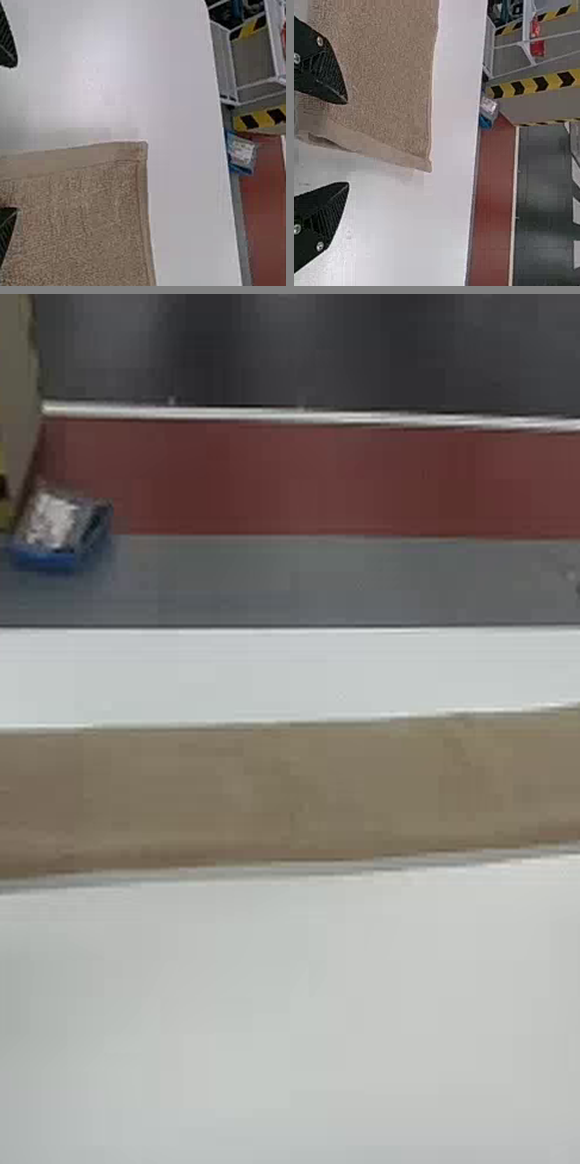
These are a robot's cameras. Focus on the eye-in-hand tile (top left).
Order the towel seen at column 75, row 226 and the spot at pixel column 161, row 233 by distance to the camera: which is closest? towel seen at column 75, row 226
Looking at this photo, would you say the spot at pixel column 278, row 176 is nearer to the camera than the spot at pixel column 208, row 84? no
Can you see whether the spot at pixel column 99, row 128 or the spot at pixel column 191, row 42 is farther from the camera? spot at pixel column 191, row 42
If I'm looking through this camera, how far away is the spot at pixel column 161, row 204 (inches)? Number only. 12.1
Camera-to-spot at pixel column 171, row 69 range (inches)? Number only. 13.7
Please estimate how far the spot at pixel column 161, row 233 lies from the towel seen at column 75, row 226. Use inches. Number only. 4.4
